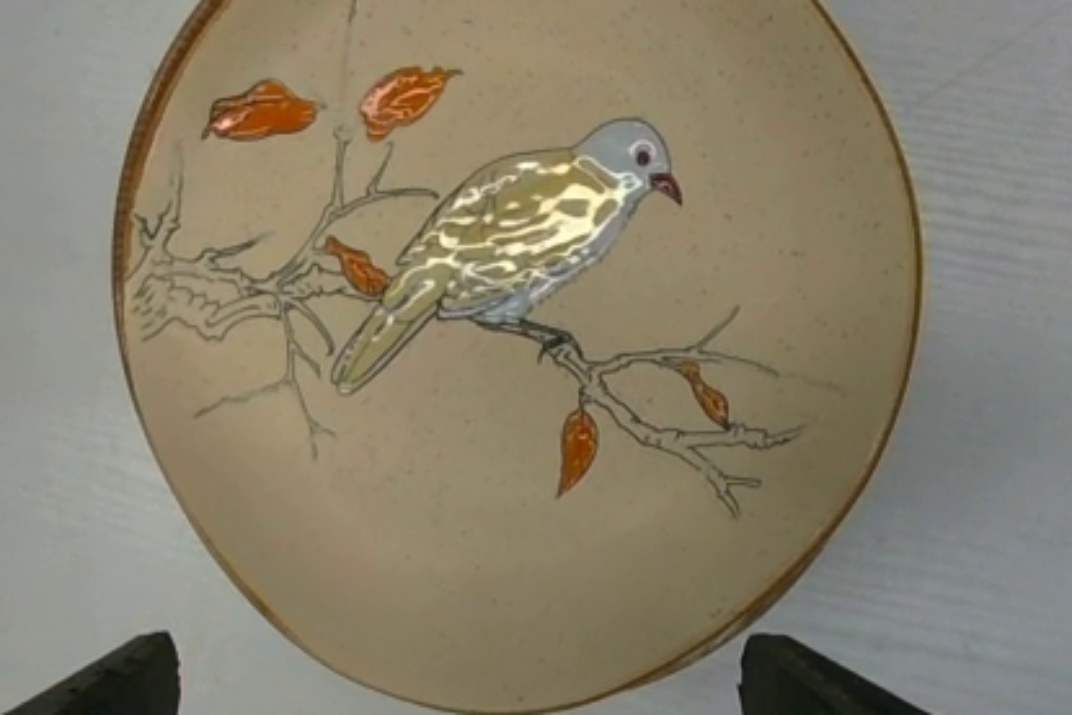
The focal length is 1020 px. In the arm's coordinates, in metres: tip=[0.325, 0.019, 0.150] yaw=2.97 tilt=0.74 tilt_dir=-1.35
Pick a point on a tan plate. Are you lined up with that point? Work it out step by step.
Tan plate: pixel (520, 223)
Where the gripper would land if lowered straight down: (591, 533)
Gap right in the image ≈ -0.020 m
Gap up in the image ≈ 0.073 m
Image right, in the arm's axes = (cos(yaw), sin(yaw)) = (cos(2.97), sin(2.97)) = (-0.985, 0.171)
Image up, in the arm's axes = (-sin(yaw), cos(yaw)) = (-0.171, -0.985)
Move = gap right × image right + gap up × image up = -0.020 × (-0.985, 0.171) + 0.073 × (-0.171, -0.985) = (0.007, -0.075) m
Target = tip + move = (0.325, 0.019) + (0.007, -0.075) = (0.332, -0.056) m
Length of the move = √(0.007² + (-0.075)²) = 0.075 m
Lined up (within 0.02 m)? 0.075 ≥ 0.02, so no
